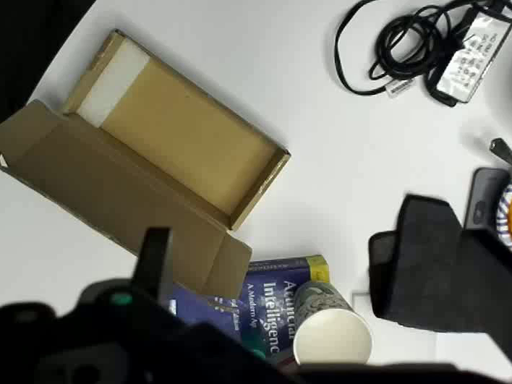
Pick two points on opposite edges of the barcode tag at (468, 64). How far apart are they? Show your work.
True span ≈ 9.9 cm
Endpoints: (451, 95), (495, 19)
Apparent span = √((495 - 451)² + (95 - 19)²) = 88 px
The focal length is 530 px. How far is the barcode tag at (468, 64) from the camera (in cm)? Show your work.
Distance from the camera = focal length · true span / apparent span = 530 · 9.9 / 88 = 59.6 cm
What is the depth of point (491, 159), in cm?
68.6
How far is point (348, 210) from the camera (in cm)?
70.3
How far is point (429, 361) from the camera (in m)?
0.735
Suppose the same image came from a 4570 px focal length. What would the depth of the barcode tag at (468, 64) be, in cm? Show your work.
Distance from the camera = focal length · true span / apparent span = 4570 · 9.9 / 88 = 514.1 cm
